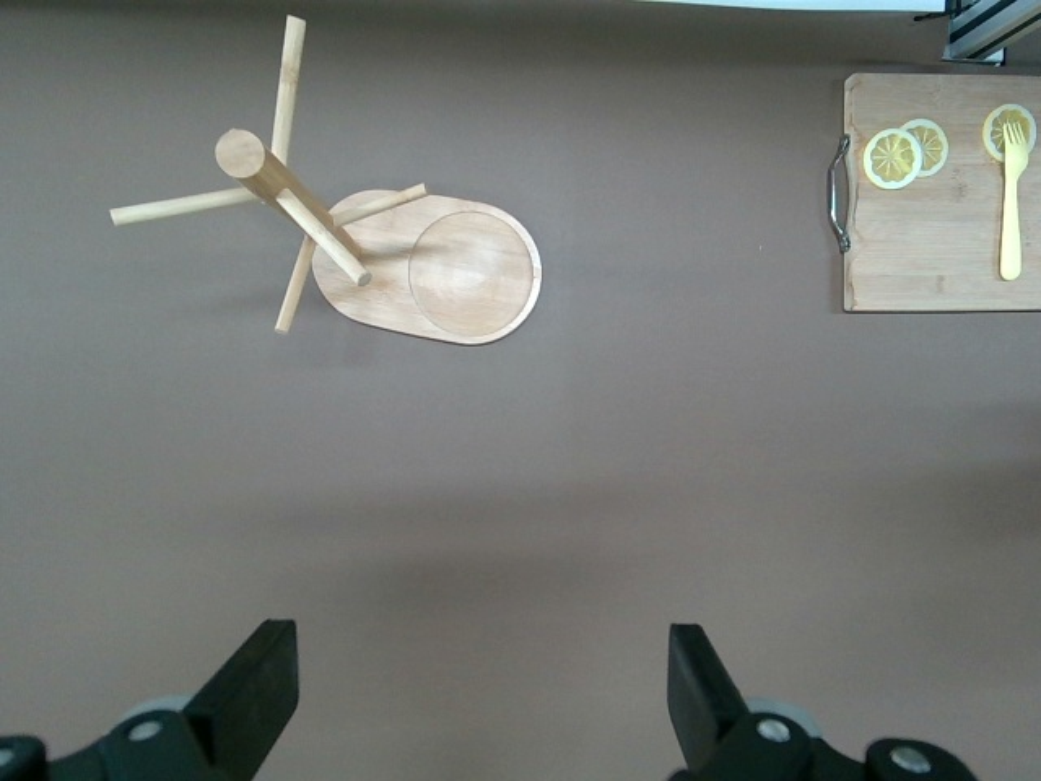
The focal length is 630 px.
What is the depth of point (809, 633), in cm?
66.9
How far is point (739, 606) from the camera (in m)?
0.66
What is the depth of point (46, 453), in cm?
59.0
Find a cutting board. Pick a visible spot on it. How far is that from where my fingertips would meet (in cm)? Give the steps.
Where the fingertips would meet: pixel (486, 635), depth ≈ 16.4 cm
Cutting board: pixel (923, 251), depth ≈ 64.8 cm
Forward = object depth - fingertip depth = 64.8 - 16.4 = 48.4 cm
Right of the fingertips ≈ 42.2 cm
Down from the fingertips ≈ -21.3 cm
Straight-line distance = √(forward² + right² + down²) = √(48.4² + 42.2² + (-21.3)²) = 67.7 cm
